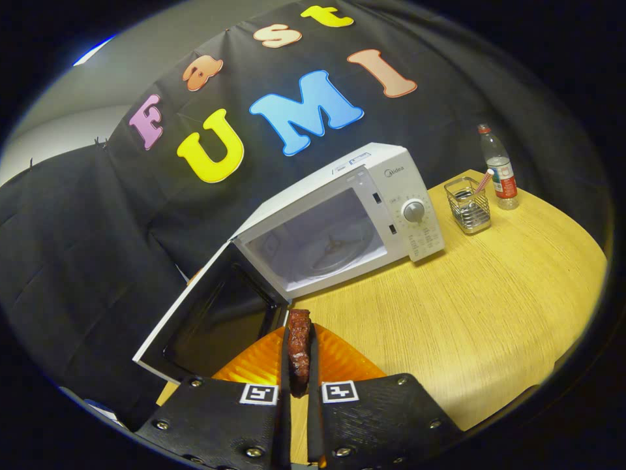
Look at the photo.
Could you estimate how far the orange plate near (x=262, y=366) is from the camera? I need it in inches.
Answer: Somewhere near 3.3 inches.
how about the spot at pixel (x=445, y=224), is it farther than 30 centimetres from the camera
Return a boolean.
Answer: True
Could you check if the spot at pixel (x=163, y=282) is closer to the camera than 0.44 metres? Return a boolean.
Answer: False
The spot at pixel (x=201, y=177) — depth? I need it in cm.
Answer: Looks like 80.9 centimetres.
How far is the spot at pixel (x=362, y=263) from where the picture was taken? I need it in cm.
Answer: I'd say 44.1 centimetres.
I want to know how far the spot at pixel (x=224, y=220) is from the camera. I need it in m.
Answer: 0.881 metres.
